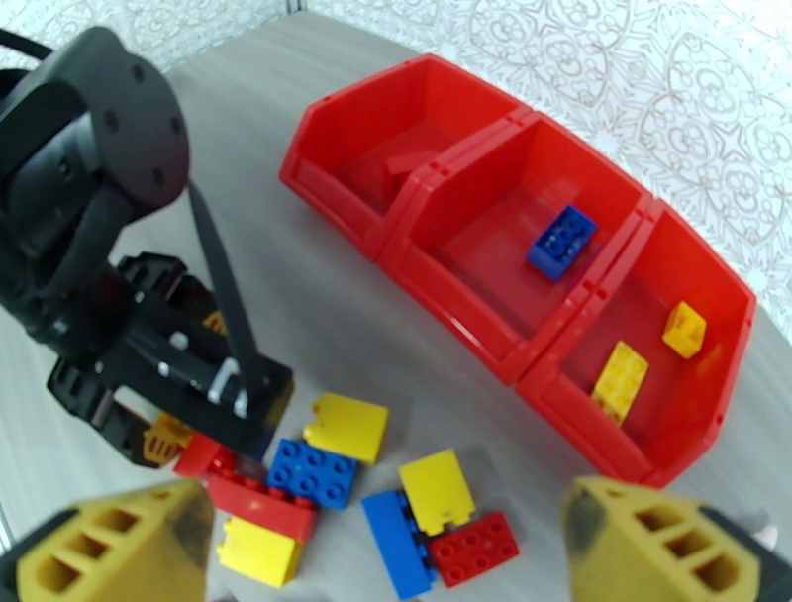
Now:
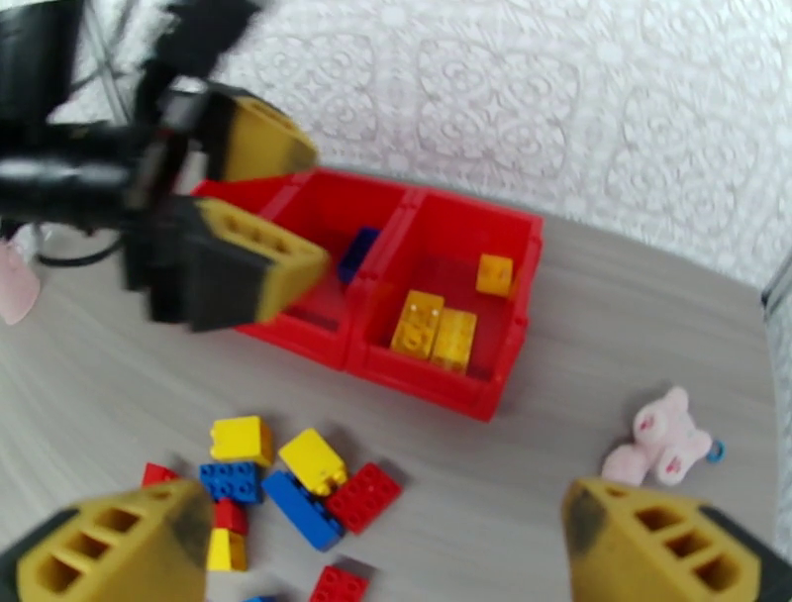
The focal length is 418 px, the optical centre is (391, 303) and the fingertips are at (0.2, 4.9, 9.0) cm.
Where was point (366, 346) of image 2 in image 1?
[557, 374]
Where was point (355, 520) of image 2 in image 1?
[458, 576]
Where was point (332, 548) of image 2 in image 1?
[414, 595]
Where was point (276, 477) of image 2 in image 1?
[384, 497]
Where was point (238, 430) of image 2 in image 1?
[354, 417]
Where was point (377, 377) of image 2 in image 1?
[544, 410]
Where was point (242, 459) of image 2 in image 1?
[343, 456]
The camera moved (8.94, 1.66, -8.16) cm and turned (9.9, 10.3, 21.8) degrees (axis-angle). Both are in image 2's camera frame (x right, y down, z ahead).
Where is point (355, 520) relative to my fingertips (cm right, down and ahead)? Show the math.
Match in image 1: (458, 576)
Lens distortion: too large to triangulate
Depth by eye ≈ 25.7 cm
Right of the camera ≈ -2.5 cm
Down from the camera ≈ 14.9 cm
Offset = (right, down, depth) − fingertips = (-2.5, 14.9, 25.7) − (0.2, 4.9, 9.0) = (-2.7, 10.0, 16.7) cm
Between the fingers? no
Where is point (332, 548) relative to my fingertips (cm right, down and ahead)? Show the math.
Match in image 1: (414, 595)
Lens distortion: too large to triangulate
Depth by eye ≈ 25.3 cm
Right of the camera ≈ -4.2 cm
Down from the camera ≈ 17.3 cm
Offset = (right, down, depth) − fingertips = (-4.2, 17.3, 25.3) − (0.2, 4.9, 9.0) = (-4.4, 12.4, 16.3) cm
Between the fingers? no
